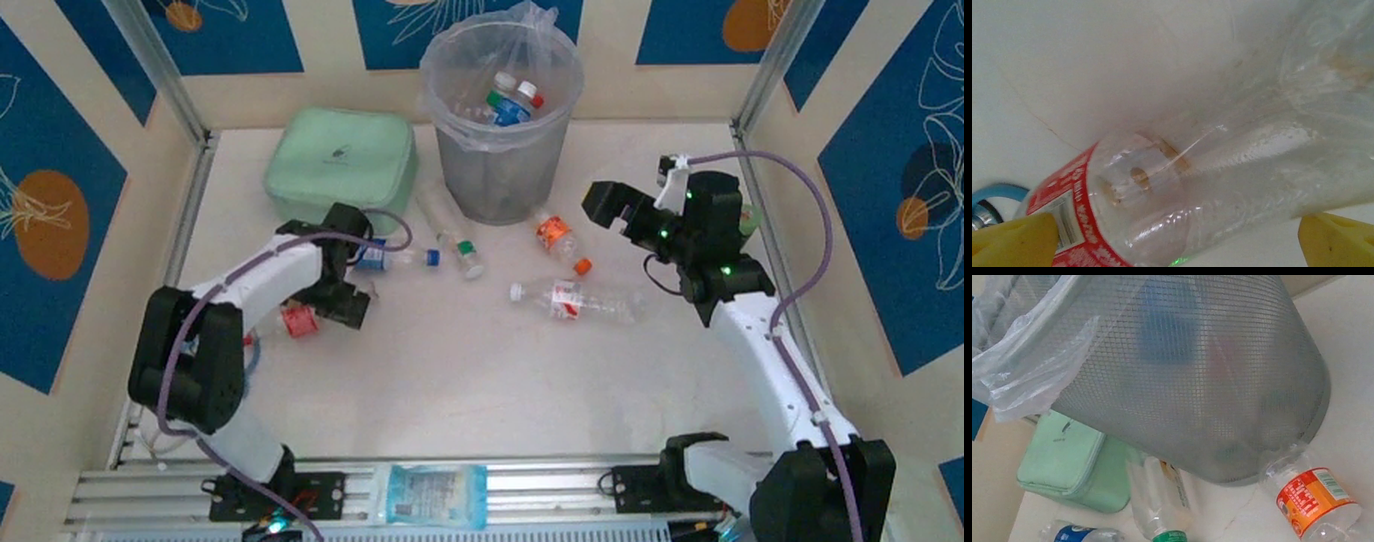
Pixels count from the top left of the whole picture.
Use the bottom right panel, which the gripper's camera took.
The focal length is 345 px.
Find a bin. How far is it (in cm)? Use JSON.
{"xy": [1189, 358], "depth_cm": 23.0}
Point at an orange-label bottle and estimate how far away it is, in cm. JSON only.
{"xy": [1319, 515], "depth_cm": 26.6}
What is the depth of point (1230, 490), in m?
0.41
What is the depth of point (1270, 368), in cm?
27.7
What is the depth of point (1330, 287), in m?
0.43
